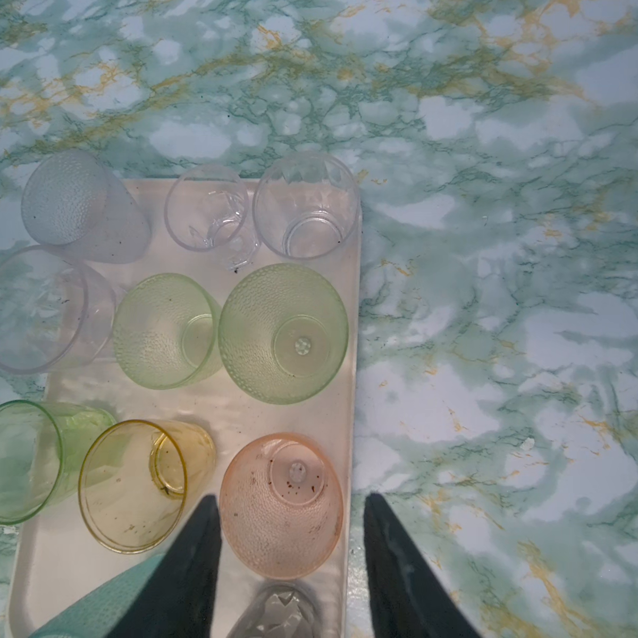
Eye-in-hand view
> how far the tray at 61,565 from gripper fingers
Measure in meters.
0.32
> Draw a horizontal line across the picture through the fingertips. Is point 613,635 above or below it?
below
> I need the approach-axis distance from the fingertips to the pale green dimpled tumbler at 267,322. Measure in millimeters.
122
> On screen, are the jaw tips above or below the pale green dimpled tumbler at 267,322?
below
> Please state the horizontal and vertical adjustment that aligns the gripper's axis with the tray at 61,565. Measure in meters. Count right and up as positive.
(-0.19, -0.23)
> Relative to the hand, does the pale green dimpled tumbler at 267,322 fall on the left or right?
left
